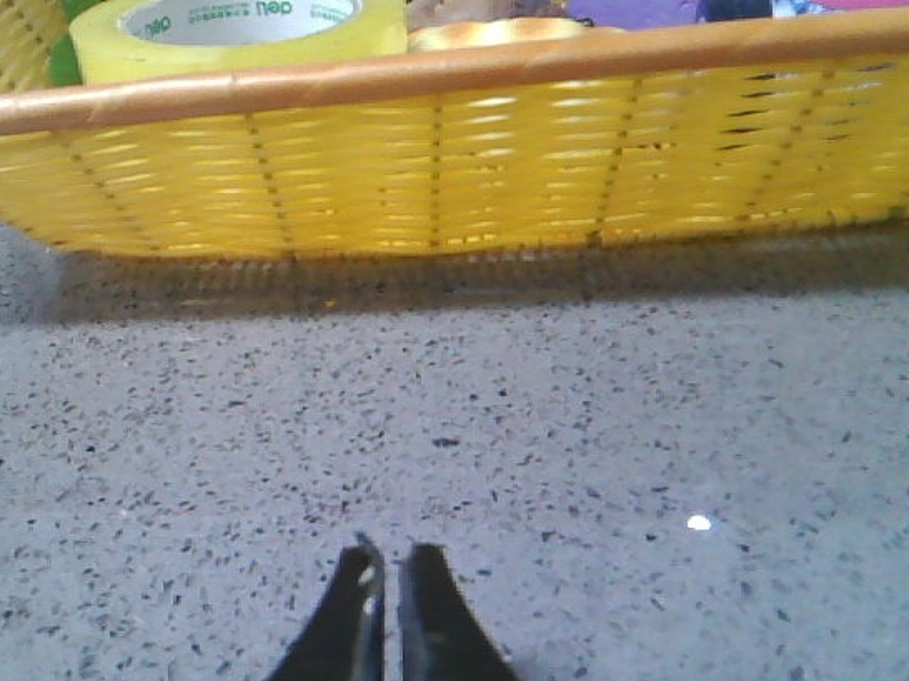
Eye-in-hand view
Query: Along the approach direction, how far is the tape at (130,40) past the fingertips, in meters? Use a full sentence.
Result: The tape at (130,40) lies ahead of the gripper tips, along the gripper axis, by 0.178m.
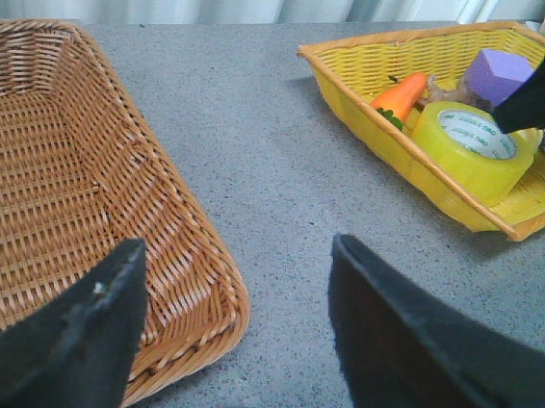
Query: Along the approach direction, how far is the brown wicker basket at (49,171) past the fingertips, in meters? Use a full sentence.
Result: The brown wicker basket at (49,171) lies ahead of the gripper tips, along the gripper axis, by 0.241m.
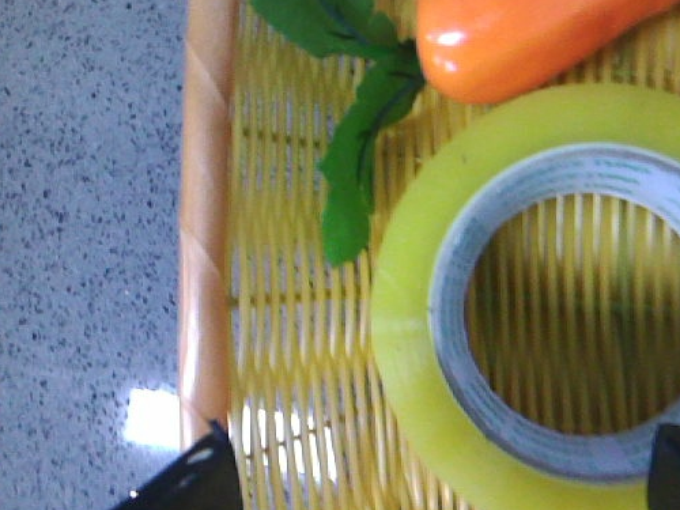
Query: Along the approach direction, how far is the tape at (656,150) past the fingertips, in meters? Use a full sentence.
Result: The tape at (656,150) lies ahead of the gripper tips, along the gripper axis, by 0.068m.
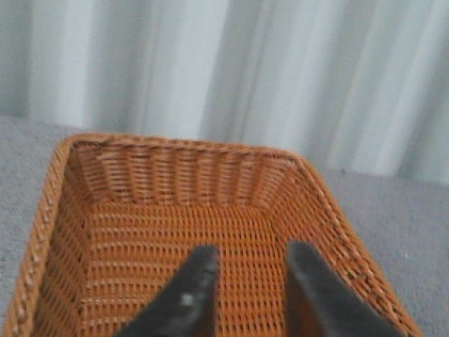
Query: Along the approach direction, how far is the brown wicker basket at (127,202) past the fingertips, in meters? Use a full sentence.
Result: The brown wicker basket at (127,202) lies ahead of the gripper tips, along the gripper axis, by 0.343m.
